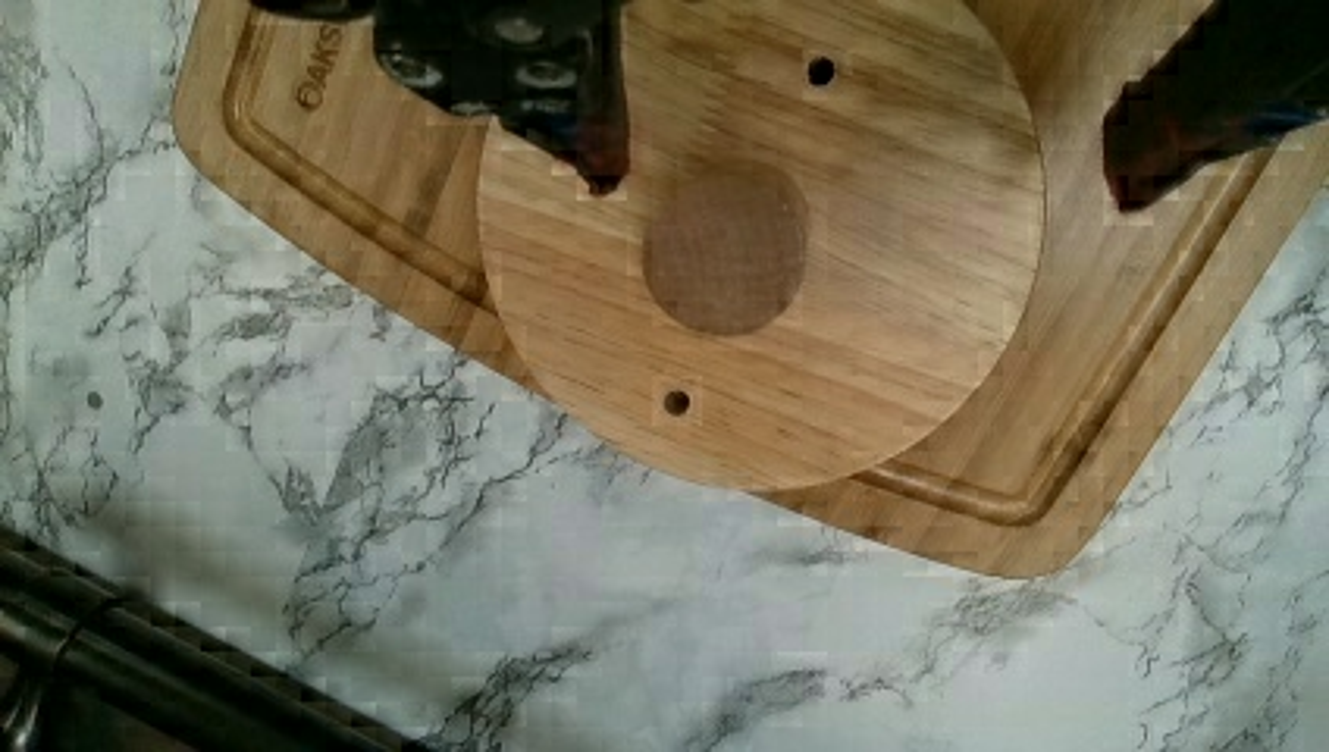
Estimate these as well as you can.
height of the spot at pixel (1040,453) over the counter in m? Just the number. 0.019
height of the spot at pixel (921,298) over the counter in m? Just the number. 0.054
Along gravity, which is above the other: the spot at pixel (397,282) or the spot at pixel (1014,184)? spot at pixel (1014,184)
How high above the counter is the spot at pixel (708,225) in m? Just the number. 0.108
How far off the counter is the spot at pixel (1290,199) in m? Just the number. 0.020
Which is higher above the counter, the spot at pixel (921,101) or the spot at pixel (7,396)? spot at pixel (921,101)
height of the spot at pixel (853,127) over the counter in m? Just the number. 0.061
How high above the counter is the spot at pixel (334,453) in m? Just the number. 0.000
